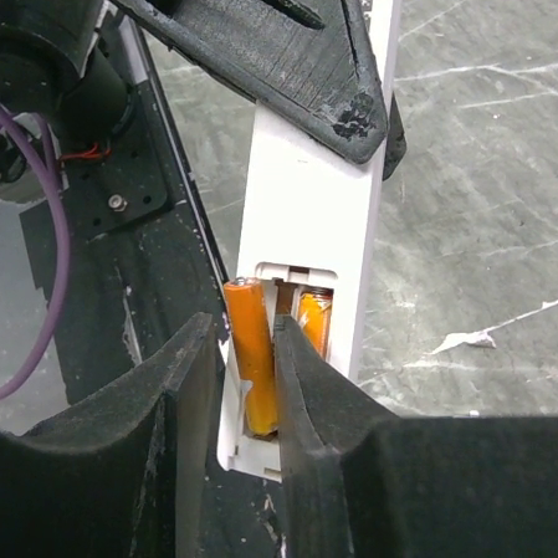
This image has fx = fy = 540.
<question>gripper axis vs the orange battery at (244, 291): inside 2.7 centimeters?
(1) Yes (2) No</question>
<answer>(1)</answer>
